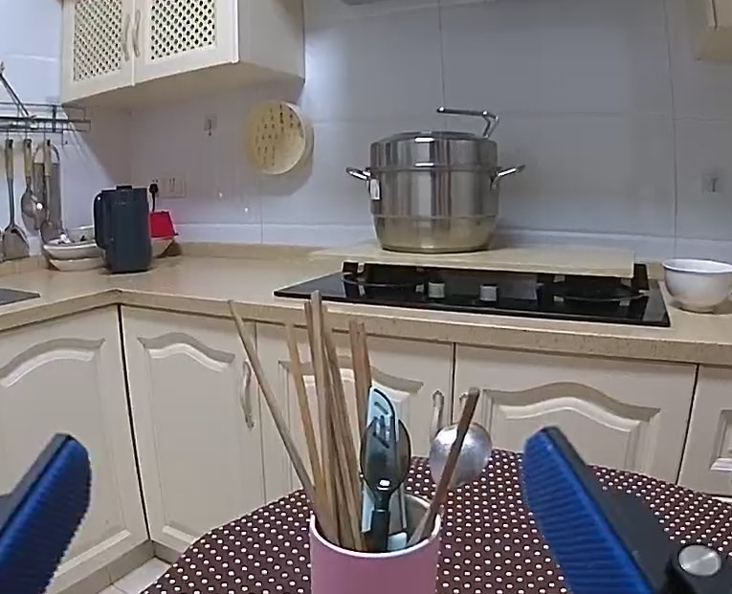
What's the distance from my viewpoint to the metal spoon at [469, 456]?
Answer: about 0.352 meters
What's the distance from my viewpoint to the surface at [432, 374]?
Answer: about 0.972 meters
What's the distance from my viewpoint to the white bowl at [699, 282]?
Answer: about 0.909 meters
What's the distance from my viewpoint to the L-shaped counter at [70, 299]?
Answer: about 1.153 meters
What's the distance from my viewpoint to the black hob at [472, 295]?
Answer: about 1.059 meters
